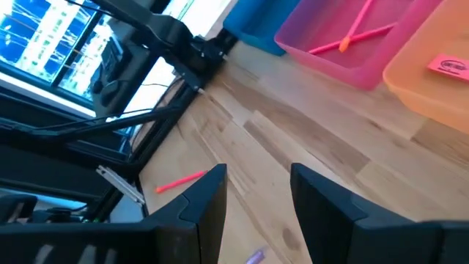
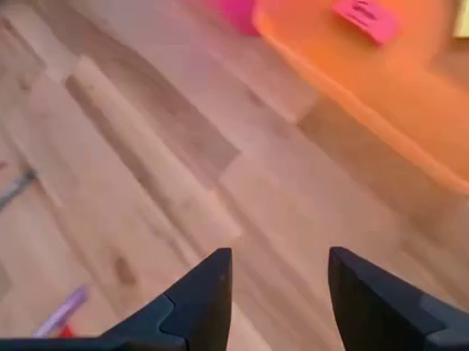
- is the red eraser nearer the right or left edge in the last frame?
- right
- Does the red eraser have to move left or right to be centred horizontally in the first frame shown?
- left
